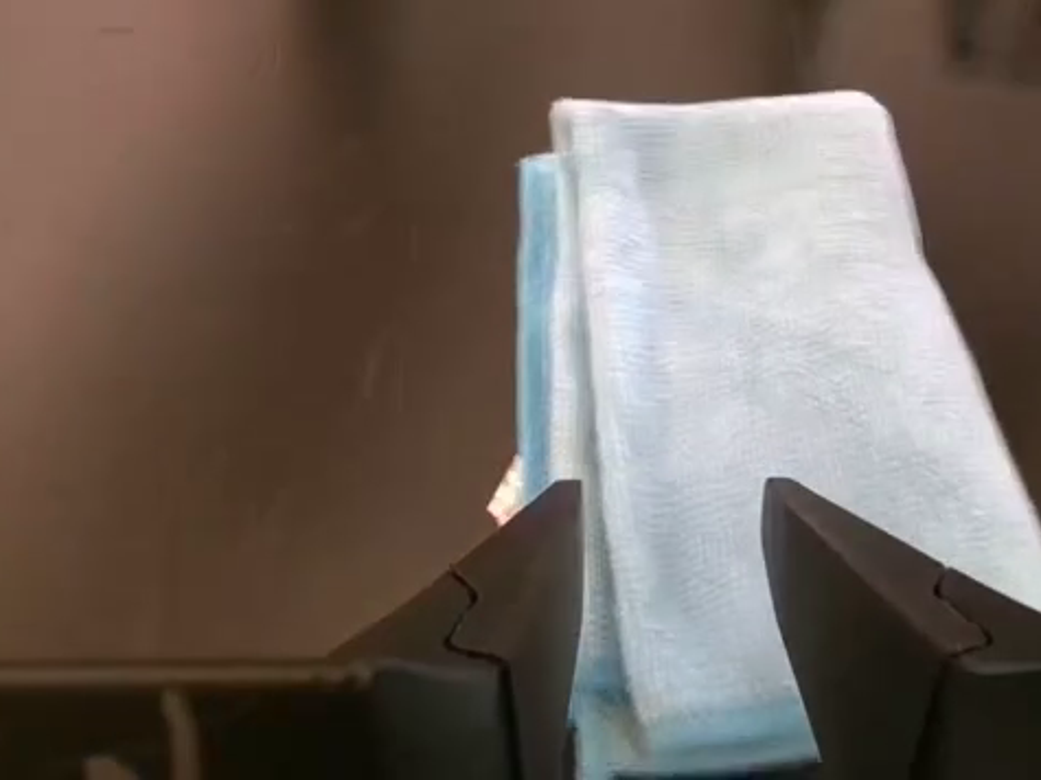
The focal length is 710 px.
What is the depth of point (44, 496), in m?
0.17
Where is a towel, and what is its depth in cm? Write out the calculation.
Location: (746, 356)
Edges: (525, 461), (975, 373)
Span in the image = √((975 − 525)² + (461 − 373)²) = 459 px
Physical span ≈ 10.4 cm
Depth = focal length × physical span ÷ span in the image = 710 × 10.4 ÷ 459 = 16.1 cm
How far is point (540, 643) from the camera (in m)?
0.07
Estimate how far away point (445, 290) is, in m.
0.20
